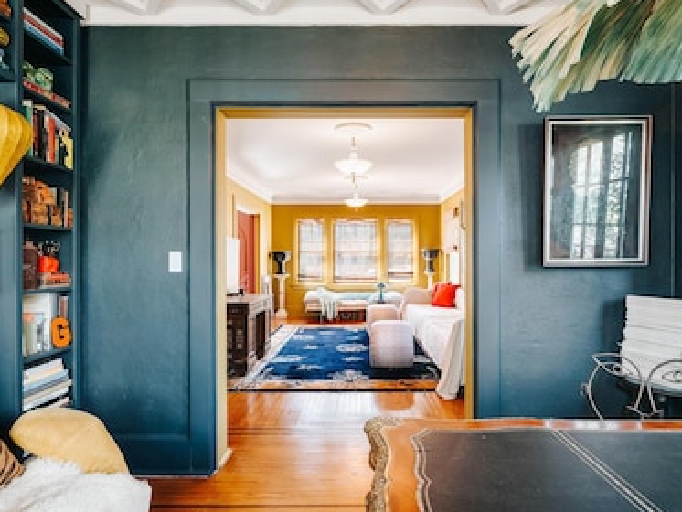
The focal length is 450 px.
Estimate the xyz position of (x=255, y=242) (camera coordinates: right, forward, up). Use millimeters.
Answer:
(-1596, 8457, 264)

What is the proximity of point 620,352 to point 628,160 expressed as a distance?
108cm

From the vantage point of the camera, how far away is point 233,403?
3.83 meters

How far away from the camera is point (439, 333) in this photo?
4.69 meters

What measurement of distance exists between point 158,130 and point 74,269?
2.96ft

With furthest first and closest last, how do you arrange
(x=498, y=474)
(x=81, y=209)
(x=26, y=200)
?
(x=81, y=209) → (x=26, y=200) → (x=498, y=474)

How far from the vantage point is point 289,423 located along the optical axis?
132 inches

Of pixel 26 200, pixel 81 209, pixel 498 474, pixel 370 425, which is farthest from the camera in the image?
pixel 81 209

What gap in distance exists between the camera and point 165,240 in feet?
8.58

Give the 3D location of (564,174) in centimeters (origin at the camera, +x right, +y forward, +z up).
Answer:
(125, 249, 46)

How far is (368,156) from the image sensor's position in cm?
590

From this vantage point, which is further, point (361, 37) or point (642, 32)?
point (361, 37)

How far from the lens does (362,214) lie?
946 centimetres

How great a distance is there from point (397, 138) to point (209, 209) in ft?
9.86

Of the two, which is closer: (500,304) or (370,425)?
(370,425)

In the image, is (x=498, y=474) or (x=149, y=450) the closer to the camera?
(x=498, y=474)

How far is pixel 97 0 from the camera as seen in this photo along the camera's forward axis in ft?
8.23

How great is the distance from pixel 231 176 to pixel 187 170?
4.34m

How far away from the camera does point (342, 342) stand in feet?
20.9

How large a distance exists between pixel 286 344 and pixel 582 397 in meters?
4.29

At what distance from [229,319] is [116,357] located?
2.00 metres

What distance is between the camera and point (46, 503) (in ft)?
4.71

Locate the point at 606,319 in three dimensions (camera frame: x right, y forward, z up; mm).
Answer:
(1520, 2560, -359)
